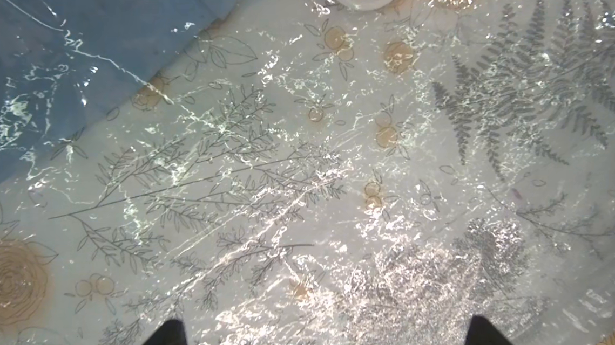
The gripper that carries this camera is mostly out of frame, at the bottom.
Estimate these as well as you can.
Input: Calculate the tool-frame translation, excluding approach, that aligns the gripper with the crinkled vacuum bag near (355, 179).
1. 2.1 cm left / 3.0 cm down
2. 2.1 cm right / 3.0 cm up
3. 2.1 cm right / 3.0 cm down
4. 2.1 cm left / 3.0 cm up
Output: 3. 2.1 cm right / 3.0 cm down
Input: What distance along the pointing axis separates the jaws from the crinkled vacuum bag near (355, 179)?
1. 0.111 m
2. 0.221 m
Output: 1. 0.111 m
